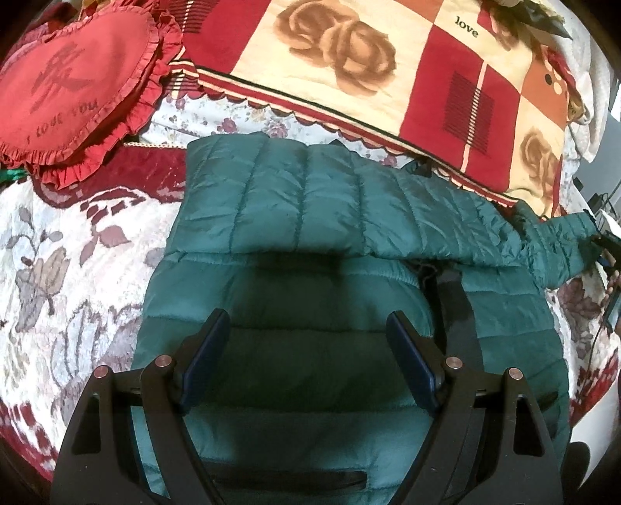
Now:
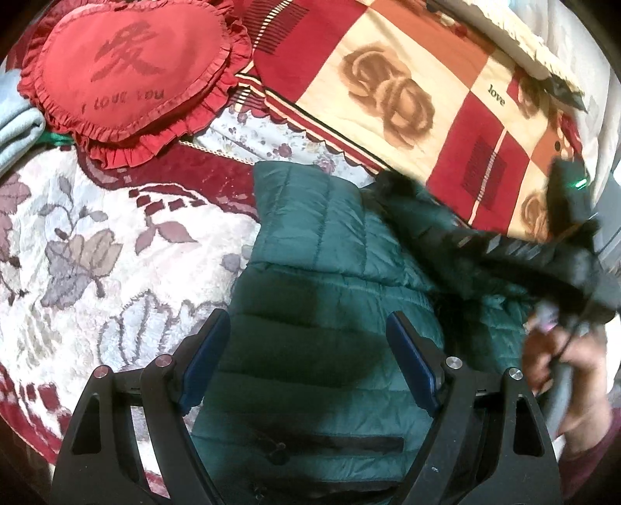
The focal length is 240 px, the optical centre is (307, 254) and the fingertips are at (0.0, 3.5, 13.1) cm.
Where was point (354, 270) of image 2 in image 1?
[283, 244]
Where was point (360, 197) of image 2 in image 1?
[303, 155]
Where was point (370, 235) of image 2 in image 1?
[311, 198]
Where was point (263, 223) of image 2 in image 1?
[182, 207]
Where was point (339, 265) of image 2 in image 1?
[261, 241]
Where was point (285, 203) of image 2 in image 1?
[203, 179]
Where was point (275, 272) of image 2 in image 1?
[187, 261]
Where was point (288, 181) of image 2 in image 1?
[212, 153]
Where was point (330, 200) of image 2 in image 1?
[259, 165]
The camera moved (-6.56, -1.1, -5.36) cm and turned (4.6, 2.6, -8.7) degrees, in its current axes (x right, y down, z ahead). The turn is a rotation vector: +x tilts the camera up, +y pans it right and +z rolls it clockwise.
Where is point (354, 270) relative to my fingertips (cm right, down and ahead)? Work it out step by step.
Same point in image 1: (283, 244)
Lens distortion: small
Corrected for the turn = (283, 244) rotated by (-4.6, -2.6, 8.7) degrees = (272, 259)
Shift in x = 272 - 354 = -82 px
Pixels from centre = 272 - 307 = -35 px
Depth = (focal length × move right - pixels from centre × move ahead) / shift = (240 × (-6.56) - (-35) × (-5.36)) / (-82) = (-1574.4 - 187.6) / (-82) = -1762 / (-82) = 21.5 cm
Right of the camera = (x - centre x) × depth / focal length = (354 - 307) × 21.5 / 240 = 4.2 cm
Down from the camera = (y - centre y) × depth / focal length = (270 - 254) × 21.5 / 240 = 1.4 cm
Offset = (right, down, depth) - fingertips = (4.2, 1.4, 21.5) - (0.0, 3.5, 13.1) = (4.2, -2.1, 8.4) cm
Between the fingers? no
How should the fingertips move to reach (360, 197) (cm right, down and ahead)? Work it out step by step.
Same point in image 1: (303, 155)
Lens distortion: small
Corrected for the turn = (303, 155) rotated by (-4.6, -2.6, 8.7) degrees = (306, 176)
Shift in x = 306 - 360 = -54 px
Pixels from centre = 306 - 307 = -1 px
Depth = (focal length × move right - pixels from centre × move ahead) / shift = (240 × (-6.56) - (-1) × (-5.36)) / (-54) = (-1574.4 - 5.36) / (-54) = -1579.76 / (-54) = 29.3 cm
Right of the camera ≈ 6.7 cm
Down from the camera ≈ -7.3 cm
Offset = (right, down, depth) - fingertips = (6.7, -7.3, 29.3) - (0.0, 3.5, 13.1) = (6.7, -10.8, 16.2) cm
Between the fingers? no
